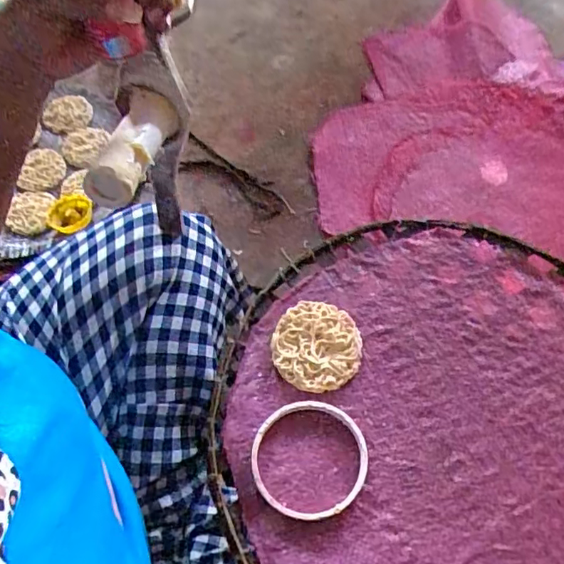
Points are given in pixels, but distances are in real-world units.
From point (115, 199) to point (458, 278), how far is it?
1.028ft

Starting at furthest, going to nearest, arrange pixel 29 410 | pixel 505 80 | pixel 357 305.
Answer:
pixel 505 80, pixel 357 305, pixel 29 410

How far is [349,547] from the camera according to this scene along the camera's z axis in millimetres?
393

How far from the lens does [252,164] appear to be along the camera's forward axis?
86.1cm

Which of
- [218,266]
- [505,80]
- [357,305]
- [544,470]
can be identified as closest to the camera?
[544,470]

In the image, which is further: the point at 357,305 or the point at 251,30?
the point at 251,30

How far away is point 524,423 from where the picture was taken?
44.1 cm

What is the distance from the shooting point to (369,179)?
2.673 ft

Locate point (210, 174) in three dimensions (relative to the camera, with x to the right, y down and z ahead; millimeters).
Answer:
(-111, -168, 839)

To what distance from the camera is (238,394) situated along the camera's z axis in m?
0.449

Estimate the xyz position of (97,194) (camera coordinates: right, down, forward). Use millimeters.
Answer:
(-128, -61, 375)

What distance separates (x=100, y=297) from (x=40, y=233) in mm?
326

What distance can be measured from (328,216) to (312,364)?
1.286ft

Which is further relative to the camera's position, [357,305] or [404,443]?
[357,305]

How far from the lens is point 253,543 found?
0.393 meters

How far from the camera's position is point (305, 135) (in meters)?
0.848

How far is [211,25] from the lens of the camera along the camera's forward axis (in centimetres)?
96.0

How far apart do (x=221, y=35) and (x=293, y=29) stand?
5.01 inches

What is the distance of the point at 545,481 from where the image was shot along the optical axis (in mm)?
418

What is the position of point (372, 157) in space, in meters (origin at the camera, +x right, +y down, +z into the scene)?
(0.138, -0.191, 0.826)

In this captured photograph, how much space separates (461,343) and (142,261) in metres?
0.301

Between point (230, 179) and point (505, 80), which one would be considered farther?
point (505, 80)

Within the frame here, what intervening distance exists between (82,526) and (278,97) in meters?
0.764
